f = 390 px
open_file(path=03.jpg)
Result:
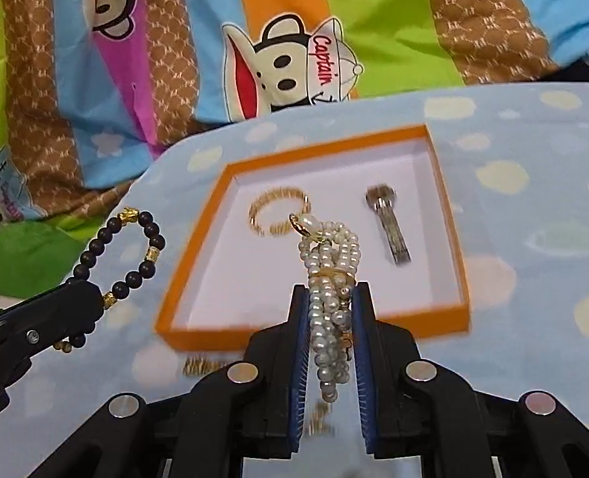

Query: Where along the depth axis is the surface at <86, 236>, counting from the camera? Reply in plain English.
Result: In camera coordinates, the surface at <86, 236> has a depth of 25 in.
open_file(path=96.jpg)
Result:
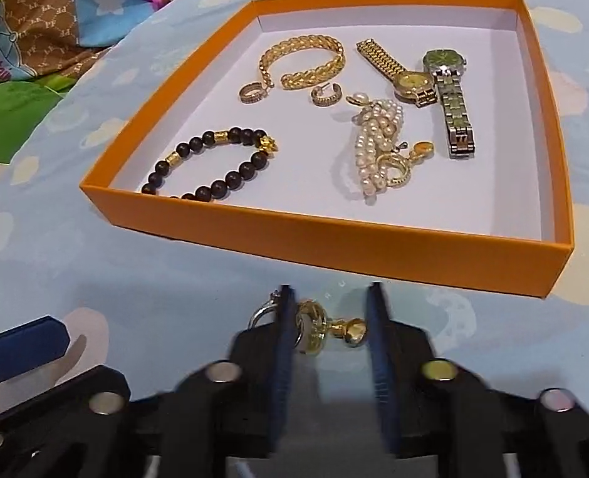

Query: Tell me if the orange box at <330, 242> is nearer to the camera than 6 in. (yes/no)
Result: yes
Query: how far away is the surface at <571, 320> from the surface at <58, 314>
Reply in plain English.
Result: A straight line from the surface at <58, 314> to the surface at <571, 320> would be 9 in long.
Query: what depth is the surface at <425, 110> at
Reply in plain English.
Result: In this image, the depth of the surface at <425, 110> is roughly 7 in.
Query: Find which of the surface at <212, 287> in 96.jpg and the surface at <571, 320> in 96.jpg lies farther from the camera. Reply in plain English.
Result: For the surface at <212, 287> in 96.jpg versus the surface at <571, 320> in 96.jpg, the deeper object is the surface at <212, 287> in 96.jpg.
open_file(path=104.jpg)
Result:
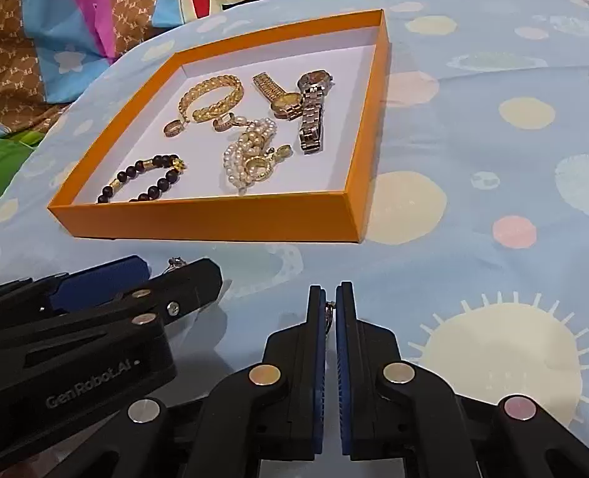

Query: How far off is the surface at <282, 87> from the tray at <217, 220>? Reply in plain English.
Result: The real-world distance between the tray at <217, 220> and the surface at <282, 87> is approximately 6 in.
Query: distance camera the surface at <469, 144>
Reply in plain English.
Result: In camera coordinates, the surface at <469, 144> has a depth of 7 in.
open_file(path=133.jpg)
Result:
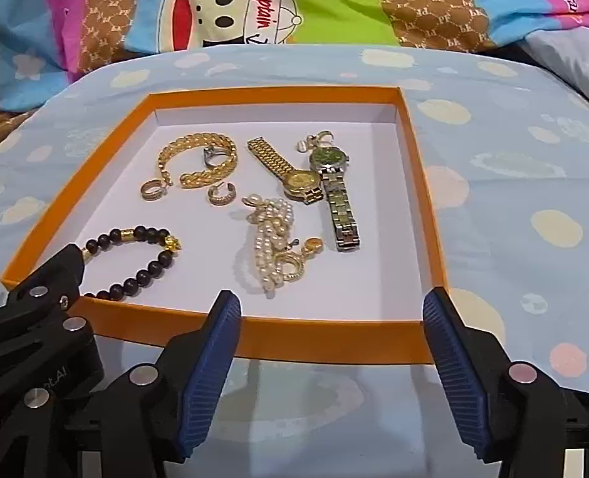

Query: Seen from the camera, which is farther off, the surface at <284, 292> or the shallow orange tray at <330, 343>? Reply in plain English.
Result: Of the surface at <284, 292> and the shallow orange tray at <330, 343>, the one with the larger depth is the surface at <284, 292>.
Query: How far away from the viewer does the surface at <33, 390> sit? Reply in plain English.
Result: The surface at <33, 390> is at a depth of 3 in.
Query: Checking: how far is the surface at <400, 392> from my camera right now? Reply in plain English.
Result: Seen from the camera, the surface at <400, 392> lies at a depth of 6 in.
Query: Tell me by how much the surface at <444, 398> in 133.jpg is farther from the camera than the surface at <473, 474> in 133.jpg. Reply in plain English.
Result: Taking the surface at <473, 474> in 133.jpg as the reference, the surface at <444, 398> in 133.jpg is farther away by 1 in.
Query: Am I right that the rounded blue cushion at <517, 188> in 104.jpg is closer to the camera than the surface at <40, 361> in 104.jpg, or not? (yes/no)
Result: no
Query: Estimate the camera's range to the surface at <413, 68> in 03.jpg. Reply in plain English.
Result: From the lens, the surface at <413, 68> in 03.jpg is about 20 in away.
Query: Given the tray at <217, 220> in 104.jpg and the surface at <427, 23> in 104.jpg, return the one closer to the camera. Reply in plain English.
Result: Of the tray at <217, 220> in 104.jpg and the surface at <427, 23> in 104.jpg, the camera is closer to the tray at <217, 220> in 104.jpg.
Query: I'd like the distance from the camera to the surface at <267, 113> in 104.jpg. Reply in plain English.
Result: Measured from the camera, the surface at <267, 113> in 104.jpg is 11 in away.
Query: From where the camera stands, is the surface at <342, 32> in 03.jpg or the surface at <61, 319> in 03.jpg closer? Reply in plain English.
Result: Comparing how far the surface at <342, 32> in 03.jpg and the surface at <61, 319> in 03.jpg are from the camera, the nearer is the surface at <61, 319> in 03.jpg.
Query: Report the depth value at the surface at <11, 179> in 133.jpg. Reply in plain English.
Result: Seen from the camera, the surface at <11, 179> in 133.jpg lies at a depth of 11 in.
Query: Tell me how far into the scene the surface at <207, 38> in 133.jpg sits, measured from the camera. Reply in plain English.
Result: The estimated depth of the surface at <207, 38> in 133.jpg from the camera is 19 in.
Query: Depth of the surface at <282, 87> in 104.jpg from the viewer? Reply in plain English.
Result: The image puts the surface at <282, 87> in 104.jpg at a depth of 11 in.
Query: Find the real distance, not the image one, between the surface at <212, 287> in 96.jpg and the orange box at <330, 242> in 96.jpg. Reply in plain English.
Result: The direct distance between the surface at <212, 287> in 96.jpg and the orange box at <330, 242> in 96.jpg works out to 2 in.
